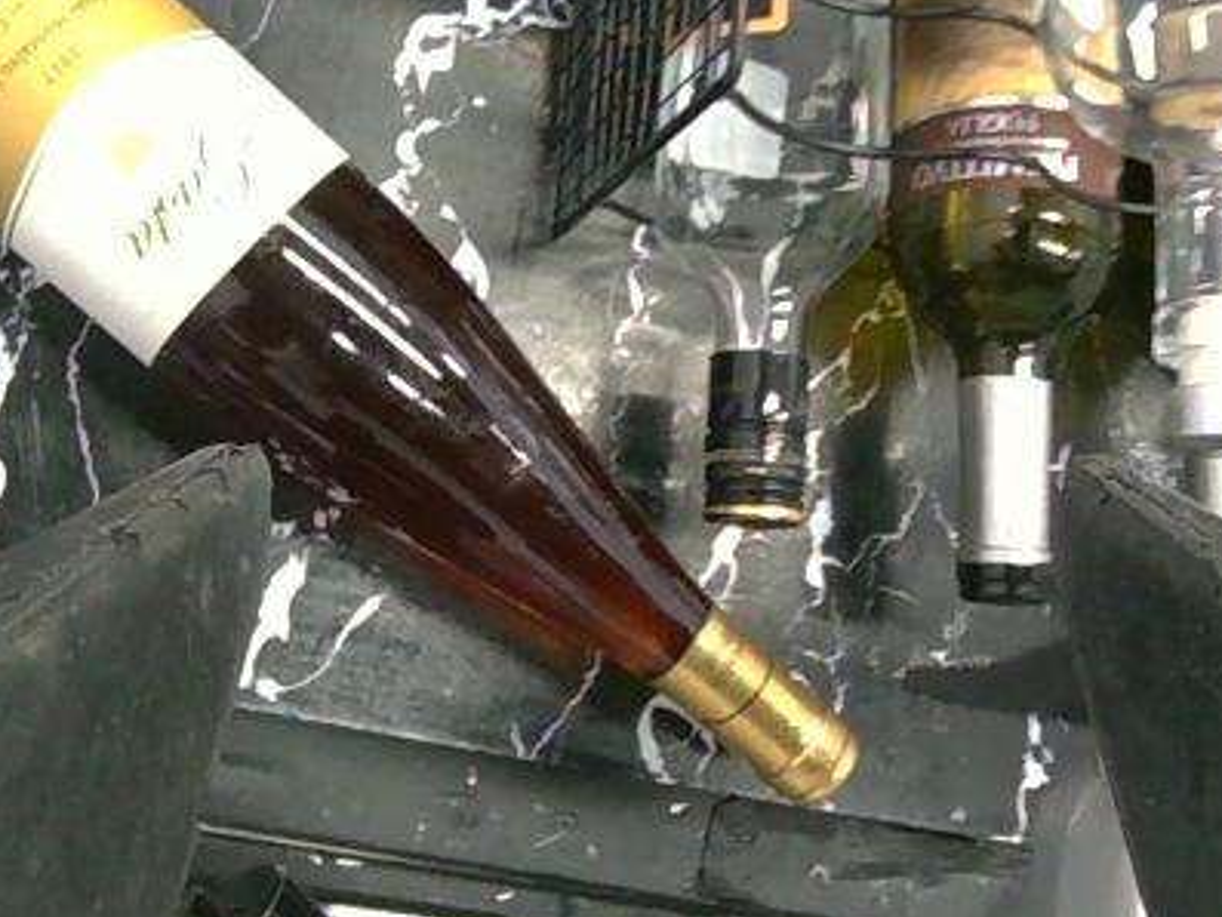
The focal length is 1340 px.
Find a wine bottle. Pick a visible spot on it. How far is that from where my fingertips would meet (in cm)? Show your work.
Where the fingertips would meet: at (656, 485), depth ≈ 14.9 cm
Wine bottle: at (90, 121), depth ≈ 30.8 cm
Forward = object depth - fingertip depth = 30.8 - 14.9 = 15.9 cm
Right of the fingertips ≈ -13.4 cm
Down from the fingertips ≈ -6.5 cm
Straight-line distance = √(forward² + right² + down²) = √(15.9² + (-13.4)² + (-6.5)²) = 21.8 cm
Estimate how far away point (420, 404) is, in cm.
33.5
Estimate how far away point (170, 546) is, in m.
0.123
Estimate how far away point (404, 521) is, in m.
0.351
